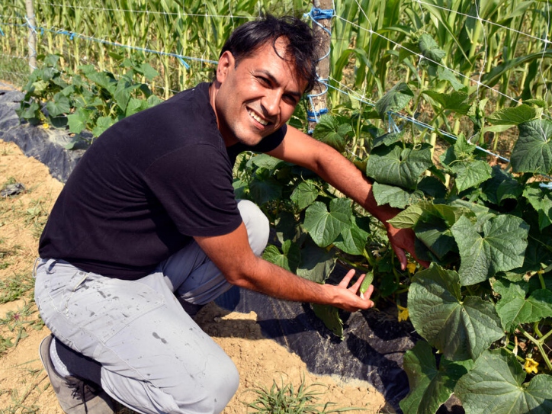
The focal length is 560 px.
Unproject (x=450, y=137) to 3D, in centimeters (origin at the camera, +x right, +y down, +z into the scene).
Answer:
(67, -26, 214)

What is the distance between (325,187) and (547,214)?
3.16ft

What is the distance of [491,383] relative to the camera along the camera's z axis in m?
1.71

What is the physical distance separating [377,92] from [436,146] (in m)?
0.68

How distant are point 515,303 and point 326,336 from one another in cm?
87

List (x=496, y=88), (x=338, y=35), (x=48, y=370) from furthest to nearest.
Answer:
(x=496, y=88) > (x=338, y=35) > (x=48, y=370)

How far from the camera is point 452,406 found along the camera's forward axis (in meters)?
2.08

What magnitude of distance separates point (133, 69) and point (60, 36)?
3215 mm

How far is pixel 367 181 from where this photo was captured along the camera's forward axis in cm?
229

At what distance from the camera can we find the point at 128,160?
5.95 ft

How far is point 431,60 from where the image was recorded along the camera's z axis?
208cm

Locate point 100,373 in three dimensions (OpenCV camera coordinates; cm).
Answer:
(-64, 61, 203)

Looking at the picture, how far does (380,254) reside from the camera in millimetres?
2605

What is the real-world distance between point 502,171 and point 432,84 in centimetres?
124

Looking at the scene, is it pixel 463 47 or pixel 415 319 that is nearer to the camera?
pixel 415 319

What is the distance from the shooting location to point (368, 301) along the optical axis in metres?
2.15

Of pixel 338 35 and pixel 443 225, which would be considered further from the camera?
pixel 338 35

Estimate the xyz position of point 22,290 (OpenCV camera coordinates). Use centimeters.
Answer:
(-133, 44, 291)

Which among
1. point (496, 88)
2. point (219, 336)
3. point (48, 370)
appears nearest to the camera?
point (48, 370)

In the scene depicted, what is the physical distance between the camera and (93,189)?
6.33 feet

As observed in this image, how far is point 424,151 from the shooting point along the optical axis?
205 cm

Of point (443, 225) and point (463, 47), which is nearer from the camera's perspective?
point (443, 225)

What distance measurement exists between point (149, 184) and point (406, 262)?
3.49 ft
